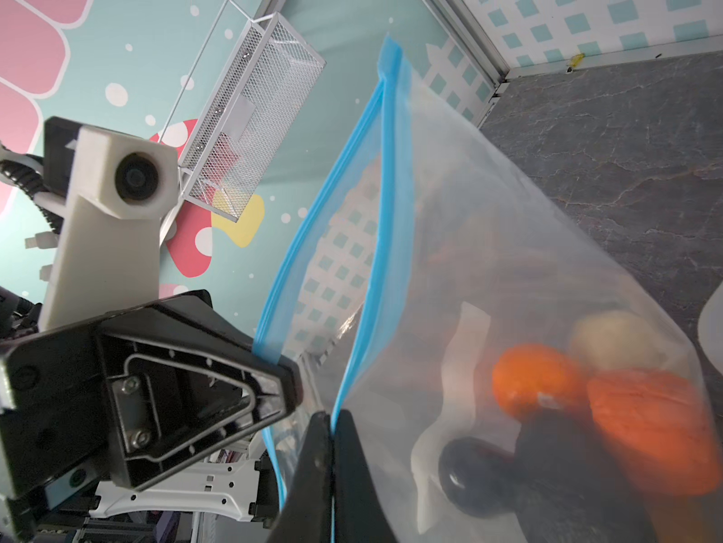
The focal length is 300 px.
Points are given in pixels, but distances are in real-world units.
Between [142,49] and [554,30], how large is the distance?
656 mm

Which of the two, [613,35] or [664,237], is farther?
[613,35]

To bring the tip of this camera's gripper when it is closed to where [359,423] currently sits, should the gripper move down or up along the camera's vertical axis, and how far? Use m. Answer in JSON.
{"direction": "down", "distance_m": 0.072}

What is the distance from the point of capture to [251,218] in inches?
23.25

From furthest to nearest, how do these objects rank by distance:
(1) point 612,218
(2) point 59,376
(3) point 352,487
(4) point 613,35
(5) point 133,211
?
(4) point 613,35
(1) point 612,218
(5) point 133,211
(2) point 59,376
(3) point 352,487

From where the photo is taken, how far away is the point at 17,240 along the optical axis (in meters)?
0.454

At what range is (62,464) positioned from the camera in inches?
4.11

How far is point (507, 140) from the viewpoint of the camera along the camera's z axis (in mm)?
541

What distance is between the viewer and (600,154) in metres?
0.414

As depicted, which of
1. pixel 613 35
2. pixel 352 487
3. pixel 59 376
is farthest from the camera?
pixel 613 35

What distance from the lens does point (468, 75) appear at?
644mm

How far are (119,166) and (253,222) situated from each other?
0.502m

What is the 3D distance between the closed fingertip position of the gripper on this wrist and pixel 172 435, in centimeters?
7.5

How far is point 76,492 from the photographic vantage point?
11.4cm

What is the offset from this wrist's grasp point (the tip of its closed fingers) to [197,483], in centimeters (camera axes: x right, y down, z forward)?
(-20.6, 21.4, 29.3)

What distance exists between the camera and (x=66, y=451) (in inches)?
4.16

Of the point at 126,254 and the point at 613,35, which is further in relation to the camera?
the point at 613,35

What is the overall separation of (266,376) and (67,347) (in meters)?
0.075

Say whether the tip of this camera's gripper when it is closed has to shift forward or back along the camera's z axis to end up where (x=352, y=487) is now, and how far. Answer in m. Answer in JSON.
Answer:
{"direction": "back", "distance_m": 0.027}

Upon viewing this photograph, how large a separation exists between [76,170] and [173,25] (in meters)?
0.493

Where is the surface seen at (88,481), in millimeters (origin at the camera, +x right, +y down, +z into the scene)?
(-112, 81, 117)

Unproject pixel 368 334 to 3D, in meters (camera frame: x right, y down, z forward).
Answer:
(0.001, 0.015, 0.079)

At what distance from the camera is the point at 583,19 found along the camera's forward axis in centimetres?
46.3

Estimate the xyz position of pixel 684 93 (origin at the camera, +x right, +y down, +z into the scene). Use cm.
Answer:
(36.0, -18.7, 37.0)

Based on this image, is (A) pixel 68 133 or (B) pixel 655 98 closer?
(A) pixel 68 133

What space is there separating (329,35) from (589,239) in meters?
0.500

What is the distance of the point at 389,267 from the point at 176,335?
8.7 cm
